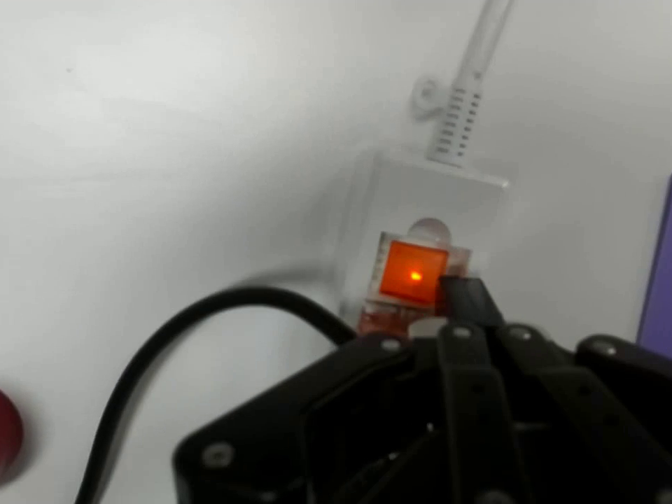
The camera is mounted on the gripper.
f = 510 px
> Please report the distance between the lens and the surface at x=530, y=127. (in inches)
Around 8.1 in.
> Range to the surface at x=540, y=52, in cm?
Around 20.0 cm.
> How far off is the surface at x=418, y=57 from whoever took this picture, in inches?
Around 7.7 in.
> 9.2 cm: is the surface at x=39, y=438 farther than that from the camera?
Yes.
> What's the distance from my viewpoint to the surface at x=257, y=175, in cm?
Around 20.1 cm.
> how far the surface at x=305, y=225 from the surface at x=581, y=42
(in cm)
Around 13.3 cm.
